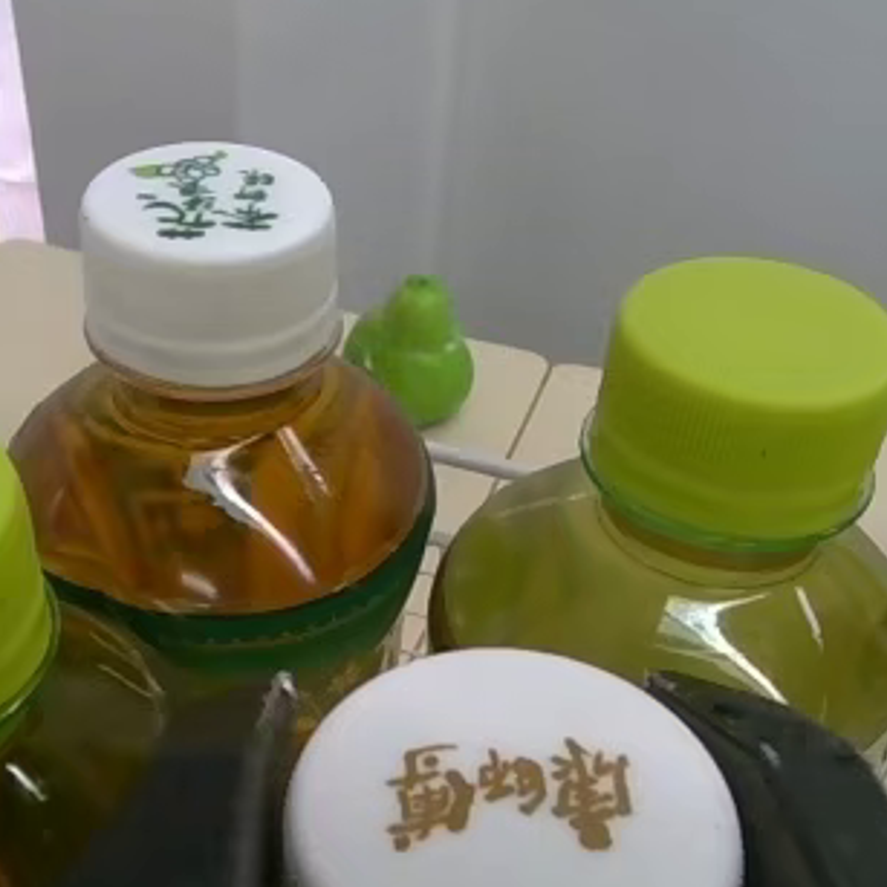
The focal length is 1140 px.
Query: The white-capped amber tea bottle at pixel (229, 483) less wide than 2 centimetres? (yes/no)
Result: no
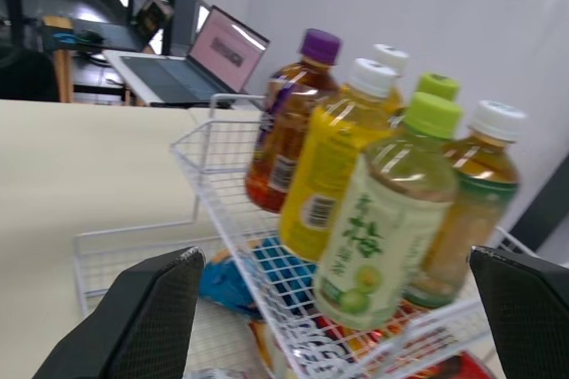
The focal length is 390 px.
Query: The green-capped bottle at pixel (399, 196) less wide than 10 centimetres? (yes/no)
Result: yes
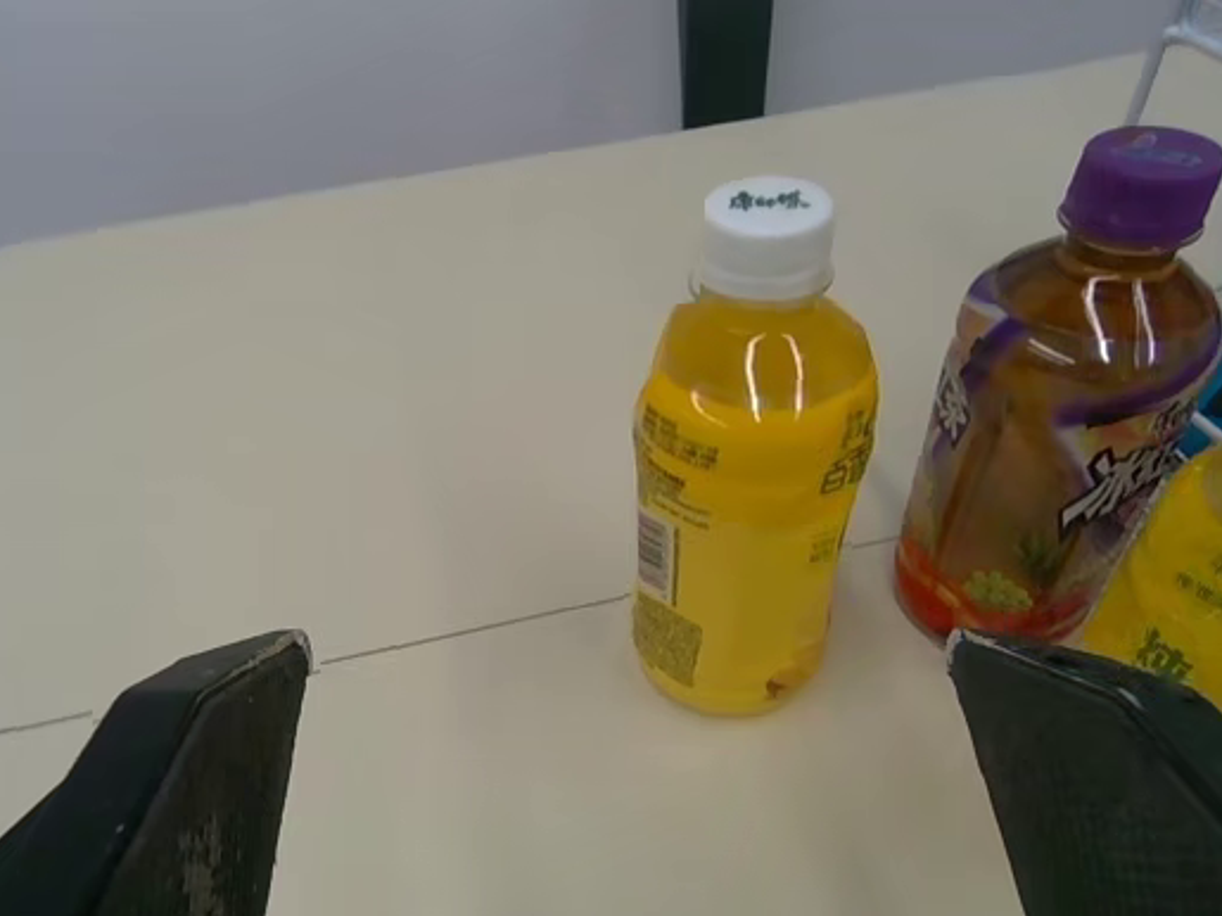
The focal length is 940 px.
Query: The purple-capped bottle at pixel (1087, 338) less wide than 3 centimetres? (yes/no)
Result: no
